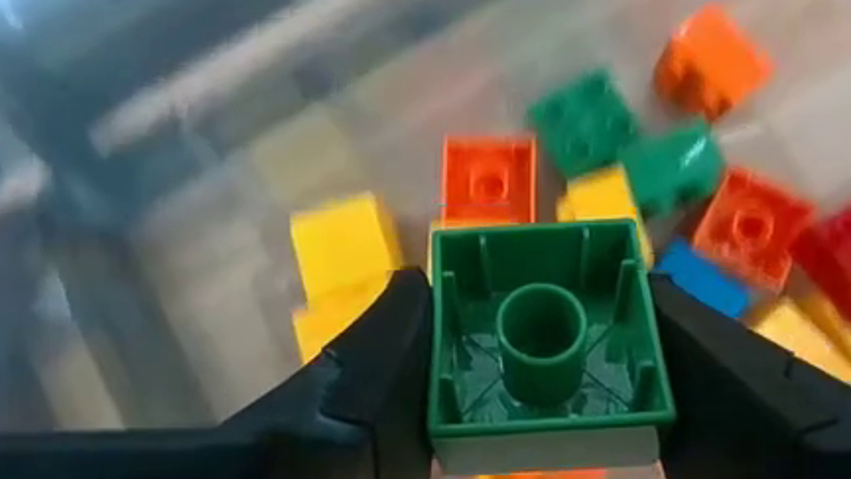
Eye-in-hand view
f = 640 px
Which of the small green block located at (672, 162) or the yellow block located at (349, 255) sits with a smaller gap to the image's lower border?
The yellow block
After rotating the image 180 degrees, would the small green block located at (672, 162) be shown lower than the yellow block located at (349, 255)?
Yes
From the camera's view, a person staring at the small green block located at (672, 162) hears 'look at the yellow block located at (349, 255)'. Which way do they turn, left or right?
Left
